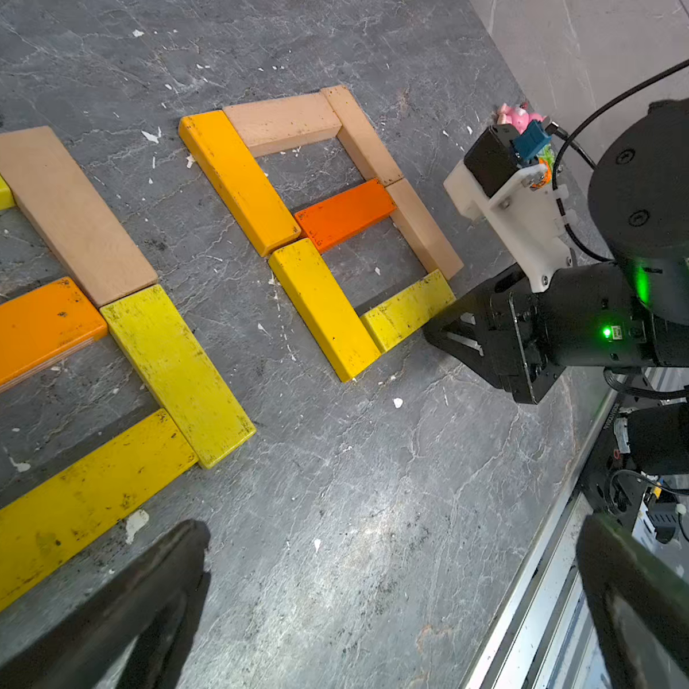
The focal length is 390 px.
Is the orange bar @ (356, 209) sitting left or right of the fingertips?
left
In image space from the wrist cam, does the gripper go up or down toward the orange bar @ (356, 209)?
up
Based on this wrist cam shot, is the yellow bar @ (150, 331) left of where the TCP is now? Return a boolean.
true
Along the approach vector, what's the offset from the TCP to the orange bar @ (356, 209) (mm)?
238 millimeters
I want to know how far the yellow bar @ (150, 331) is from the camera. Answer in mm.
191 millimeters
